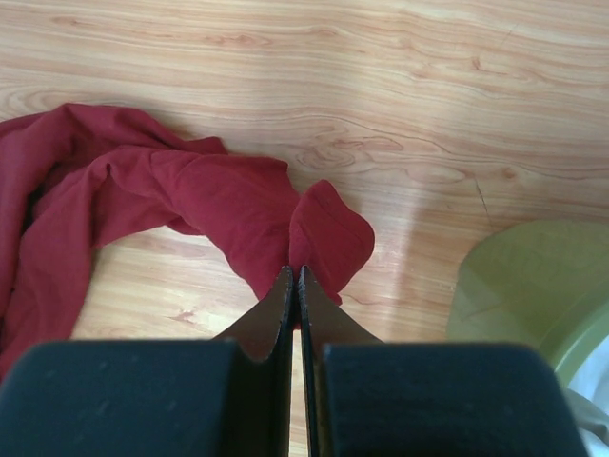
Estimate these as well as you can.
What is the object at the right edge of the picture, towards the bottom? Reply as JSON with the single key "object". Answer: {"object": "green round container"}
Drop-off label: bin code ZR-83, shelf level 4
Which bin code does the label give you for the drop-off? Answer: ZR-83
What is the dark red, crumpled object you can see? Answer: A piece of cloth
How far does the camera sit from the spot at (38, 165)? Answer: around 302 mm
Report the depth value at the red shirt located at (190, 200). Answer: around 239 mm
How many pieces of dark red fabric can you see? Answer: One
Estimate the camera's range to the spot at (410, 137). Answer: around 279 mm
